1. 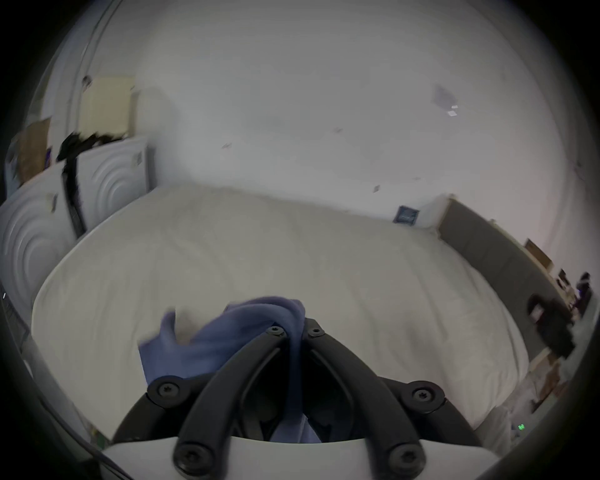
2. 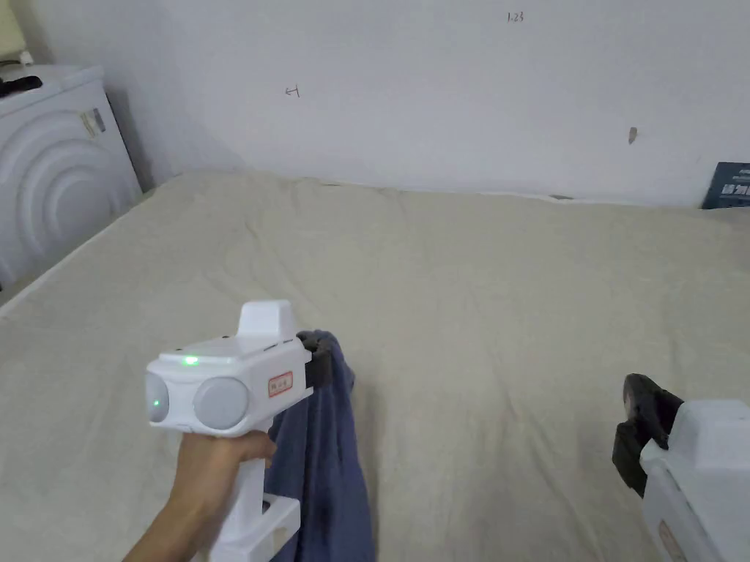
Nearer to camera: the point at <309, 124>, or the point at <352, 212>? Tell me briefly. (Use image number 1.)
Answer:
the point at <309, 124>
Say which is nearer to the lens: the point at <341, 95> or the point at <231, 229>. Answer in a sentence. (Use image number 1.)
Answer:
That's the point at <231, 229>.
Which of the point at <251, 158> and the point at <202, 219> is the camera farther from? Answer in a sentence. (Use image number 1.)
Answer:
The point at <251, 158> is farther.
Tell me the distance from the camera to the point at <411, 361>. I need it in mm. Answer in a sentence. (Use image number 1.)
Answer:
It's roughly 312 mm from the lens.
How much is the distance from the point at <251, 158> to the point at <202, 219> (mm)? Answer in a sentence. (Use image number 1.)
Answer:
My estimate is 537 mm.
